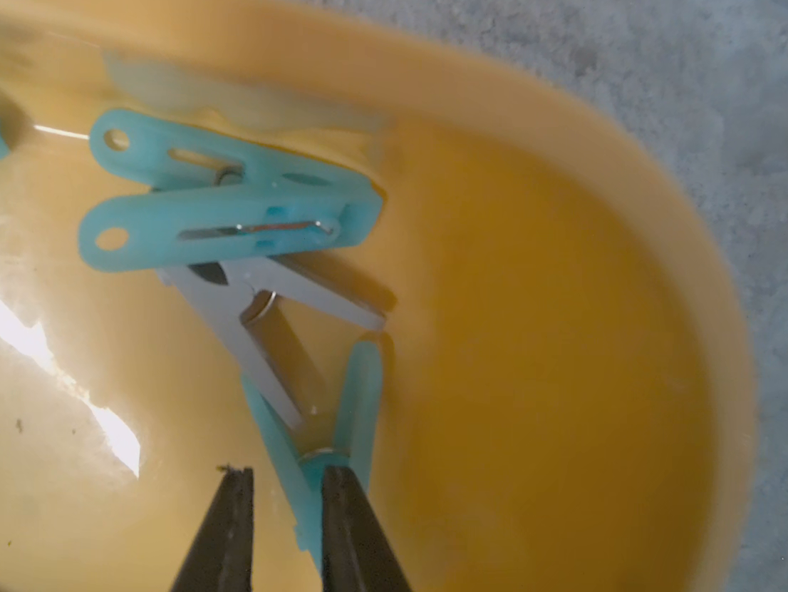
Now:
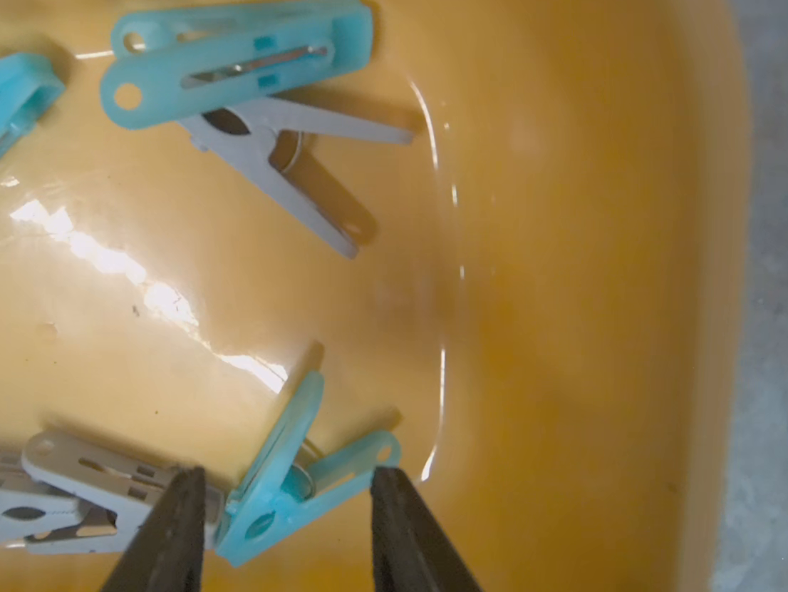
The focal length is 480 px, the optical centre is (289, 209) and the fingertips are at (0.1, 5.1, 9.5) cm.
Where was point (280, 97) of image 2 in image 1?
[269, 258]
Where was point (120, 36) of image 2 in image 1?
[102, 128]
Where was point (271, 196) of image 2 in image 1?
[226, 348]
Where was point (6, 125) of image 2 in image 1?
out of view
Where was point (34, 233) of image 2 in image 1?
out of view
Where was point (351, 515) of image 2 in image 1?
out of view
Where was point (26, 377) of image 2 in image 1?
out of view
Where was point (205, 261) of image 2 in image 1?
[124, 388]
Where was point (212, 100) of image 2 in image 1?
[203, 254]
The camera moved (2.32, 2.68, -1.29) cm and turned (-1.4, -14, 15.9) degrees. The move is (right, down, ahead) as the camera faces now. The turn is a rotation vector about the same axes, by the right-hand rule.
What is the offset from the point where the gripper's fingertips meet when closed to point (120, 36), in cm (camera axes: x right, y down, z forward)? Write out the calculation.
Same point in image 1: (102, 128)
Lens distortion: small
Corrected for the turn = (102, 128) rotated by (1.4, 14, -15.9) degrees = (211, 157)
Shift in y = 157 - 36 = 121 px
Pixels from centre = 157 - 209 = -52 px
Depth = (focal length × move down - pixels from centre × move ahead) / shift = (480 × 2.68 - (-52) × (-1.29)) / 121 = (1286.4 - 67.08) / 121 = 1219.32 / 121 = 10.1 cm
Right of the camera ≈ -3.6 cm
Down from the camera ≈ -3.4 cm
Offset = (right, down, depth) - fingertips = (-3.6, -3.4, 10.1) - (0.1, 5.1, 9.5) = (-3.7, -8.5, 0.6) cm
Would closing now pinch that exact spot? no
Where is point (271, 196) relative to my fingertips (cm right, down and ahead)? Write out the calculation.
Same point in image 1: (226, 348)
Lens distortion: small
Corrected for the turn = (226, 348) rotated by (1.4, 14, -15.9) degrees = (381, 332)
Shift in y = 332 - 196 = 136 px
Pixels from centre = 332 - 209 = 123 px
Depth = (focal length × move down - pixels from centre × move ahead) / shift = (480 × 2.68 - 123 × (-1.29)) / 136 = (1286.4 - (-158.67)) / 136 = 1445.07 / 136 = 10.6 cm
Right of the camera = (x - centre x) × depth / focal length = (271 - 289) × 10.6 / 480 = -0.4 cm
Down from the camera = (y - centre y) × depth / focal length = (196 - 209) × 10.6 / 480 = -0.3 cm
Offset = (right, down, depth) - fingertips = (-0.4, -0.3, 10.6) - (0.1, 5.1, 9.5) = (-0.5, -5.4, 1.1) cm
Would closing now pinch that exact spot? no
